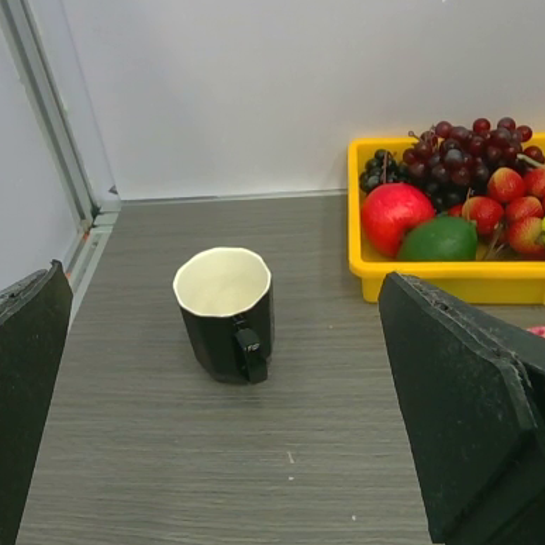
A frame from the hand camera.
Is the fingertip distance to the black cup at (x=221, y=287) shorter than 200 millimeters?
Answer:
No
